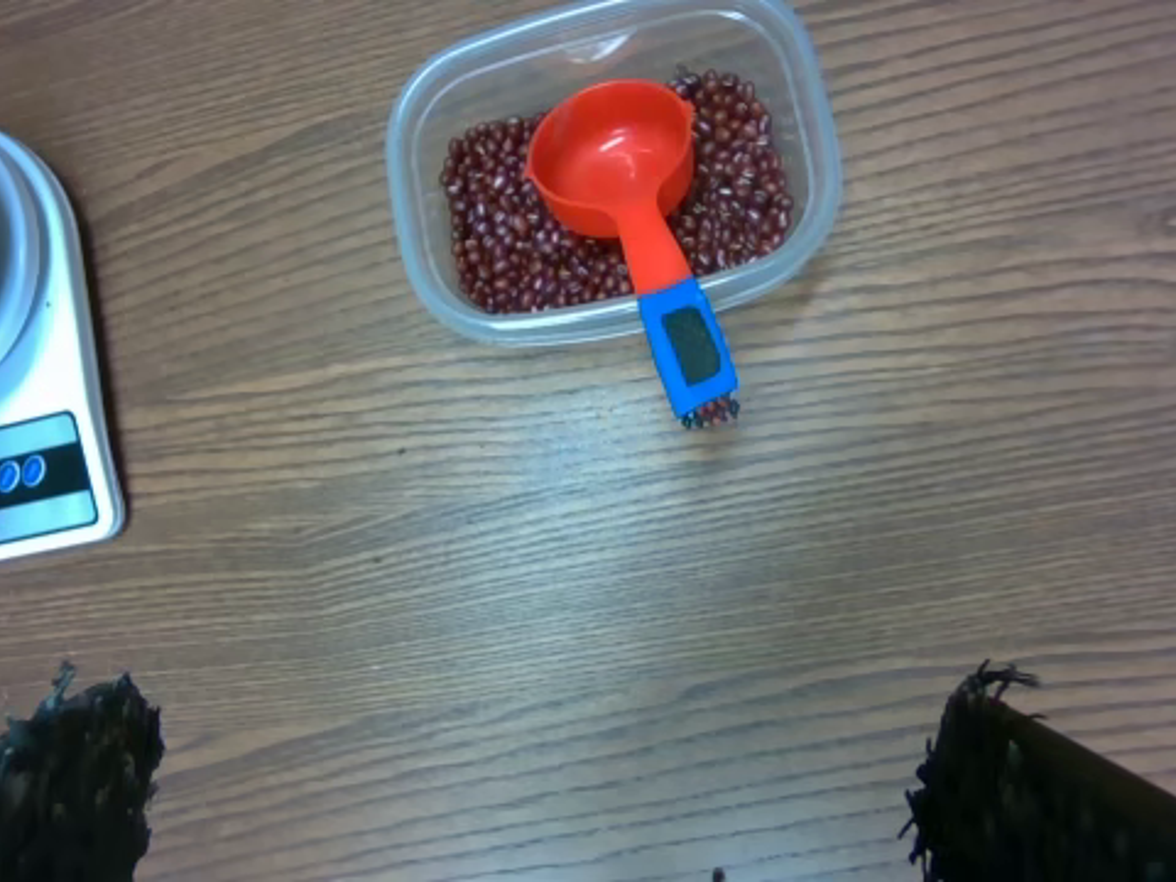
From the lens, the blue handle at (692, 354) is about 25.8 cm away.
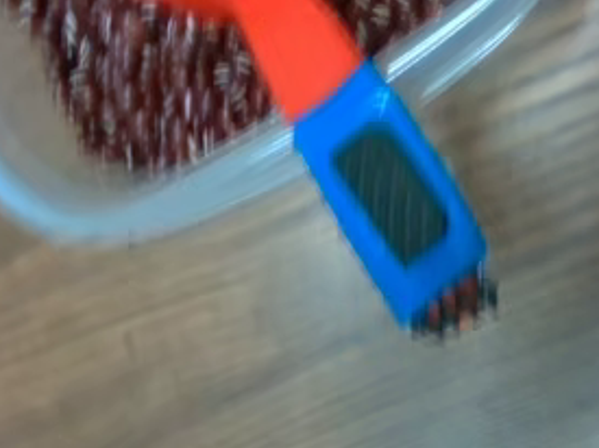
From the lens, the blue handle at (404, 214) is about 13.1 cm away.
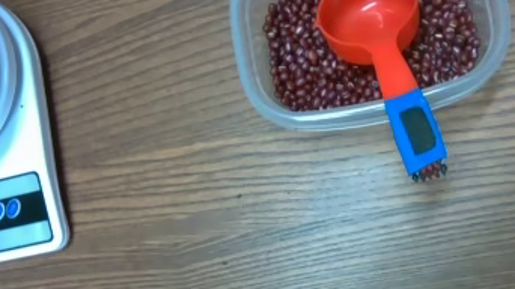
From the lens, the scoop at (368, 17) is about 33.0 cm away.
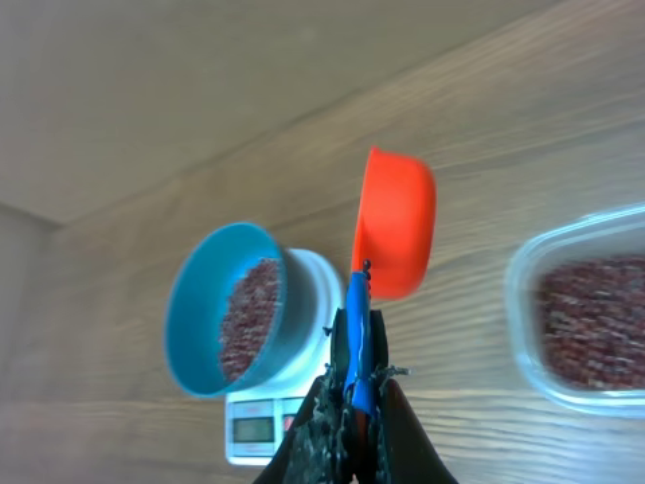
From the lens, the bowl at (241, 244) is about 46.8 cm away.
